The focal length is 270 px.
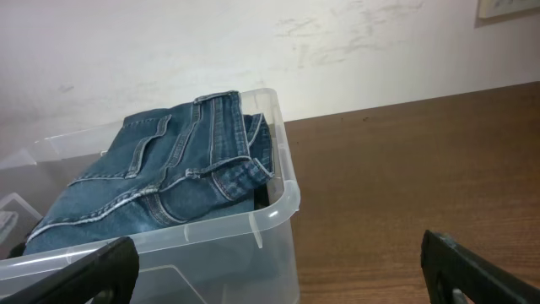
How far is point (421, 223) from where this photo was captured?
31.0cm

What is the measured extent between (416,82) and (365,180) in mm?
308

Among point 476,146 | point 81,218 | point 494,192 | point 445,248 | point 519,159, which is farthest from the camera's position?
point 476,146

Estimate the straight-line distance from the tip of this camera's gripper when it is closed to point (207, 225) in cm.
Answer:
9.7

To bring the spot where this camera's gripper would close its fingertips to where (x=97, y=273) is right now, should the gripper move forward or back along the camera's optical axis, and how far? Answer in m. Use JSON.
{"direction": "back", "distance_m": 0.022}

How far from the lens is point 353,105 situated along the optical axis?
0.611m

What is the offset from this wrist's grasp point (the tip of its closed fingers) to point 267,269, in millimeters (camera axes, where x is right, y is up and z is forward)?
(0, -68, 143)

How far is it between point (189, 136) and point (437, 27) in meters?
0.510

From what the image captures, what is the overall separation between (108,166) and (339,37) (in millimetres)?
470

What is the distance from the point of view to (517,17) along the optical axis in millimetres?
496

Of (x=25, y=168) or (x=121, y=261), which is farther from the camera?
(x=25, y=168)

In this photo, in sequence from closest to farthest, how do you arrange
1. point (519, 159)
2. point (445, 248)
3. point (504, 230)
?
point (445, 248)
point (504, 230)
point (519, 159)

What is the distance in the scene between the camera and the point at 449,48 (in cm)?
53.4

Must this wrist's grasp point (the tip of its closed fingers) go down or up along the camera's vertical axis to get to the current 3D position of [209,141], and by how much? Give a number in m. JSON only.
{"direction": "up", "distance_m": 0.045}

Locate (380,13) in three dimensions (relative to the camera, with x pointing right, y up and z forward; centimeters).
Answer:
(21.4, 26.2, 51.6)

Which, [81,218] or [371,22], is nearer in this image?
[81,218]

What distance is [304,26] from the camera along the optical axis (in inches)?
21.25

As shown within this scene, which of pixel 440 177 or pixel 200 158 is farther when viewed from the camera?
pixel 440 177

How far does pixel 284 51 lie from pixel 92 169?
1.380 ft

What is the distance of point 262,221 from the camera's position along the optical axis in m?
0.173

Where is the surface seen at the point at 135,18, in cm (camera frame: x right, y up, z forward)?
(-27.0, 27.1, 55.4)

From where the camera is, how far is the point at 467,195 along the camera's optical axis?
1.088 feet

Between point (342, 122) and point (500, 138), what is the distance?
25.9 cm

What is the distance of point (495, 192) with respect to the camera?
0.327 metres

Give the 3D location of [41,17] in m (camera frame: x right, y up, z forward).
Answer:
(-0.470, 0.278, 0.565)

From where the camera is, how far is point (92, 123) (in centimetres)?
67.7

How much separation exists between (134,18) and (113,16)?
0.044 metres
